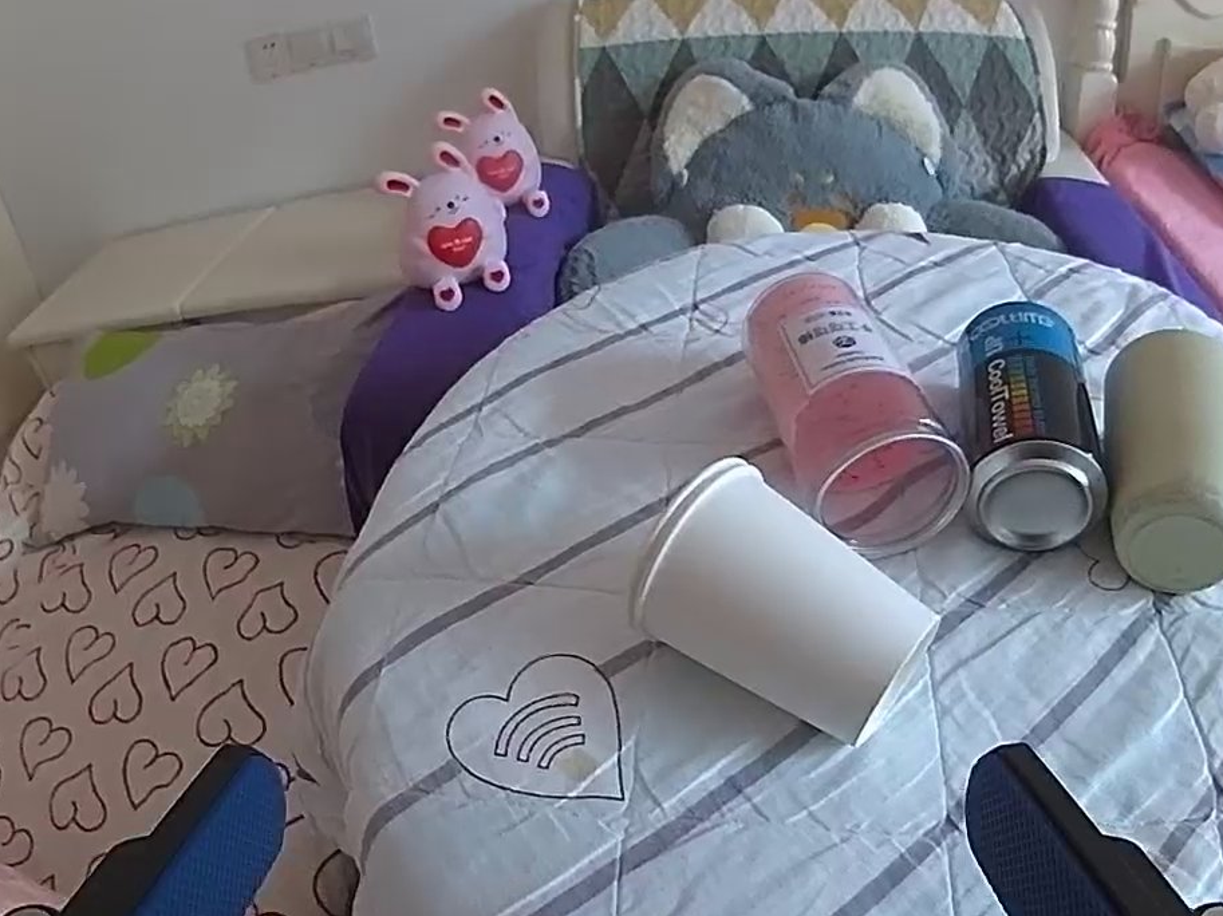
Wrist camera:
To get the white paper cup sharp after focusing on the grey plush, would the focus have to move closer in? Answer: yes
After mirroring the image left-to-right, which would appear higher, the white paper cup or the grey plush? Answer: the grey plush
